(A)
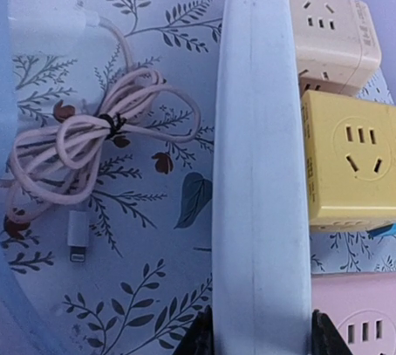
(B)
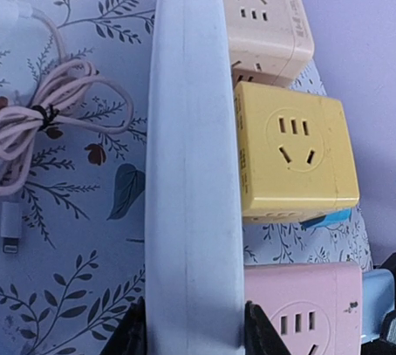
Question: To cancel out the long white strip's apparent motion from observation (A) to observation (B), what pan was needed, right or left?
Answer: left

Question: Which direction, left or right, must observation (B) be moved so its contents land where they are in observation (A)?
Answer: right

